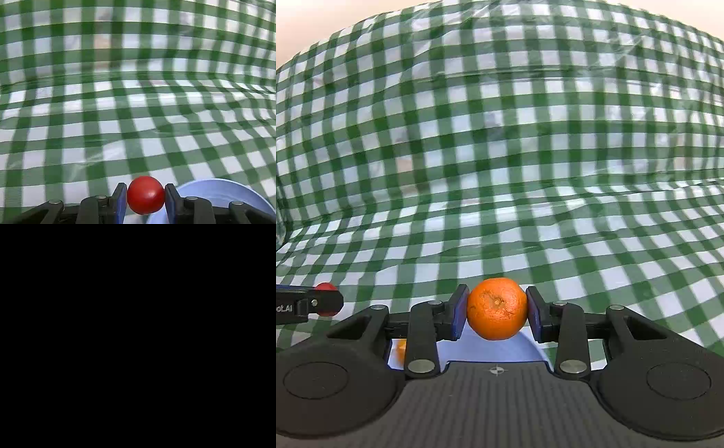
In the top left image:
Say which is nearer to the lens: the surface at x=2, y=6 or the pale blue plate at x=220, y=192. Reply in plain English. -> Looks like the pale blue plate at x=220, y=192.
In terms of depth, which comes first from the camera: the surface at x=232, y=82 or the small red tomato at x=146, y=195? Reply in plain English. -> The small red tomato at x=146, y=195 is the nearer one.
how far between the small red tomato at x=146, y=195 and the pale blue plate at x=220, y=192
Roughly is fine. Reply in plain English. -> I'd say 174 mm.
Which object, the surface at x=225, y=123 or the surface at x=94, y=153, has more distance to the camera? Reply in plain English. -> The surface at x=225, y=123.
How far back from the lens is the surface at x=106, y=68? Roughly is fine. Reply in plain English. -> I'd say 450 mm.
how far apart the surface at x=225, y=123 and the surface at x=220, y=45
Roughly is fine. Reply in plain English. -> 215 mm or so.
The surface at x=220, y=45 or the surface at x=34, y=199: which one is nearer the camera? Reply in plain English. -> The surface at x=34, y=199, it seems.
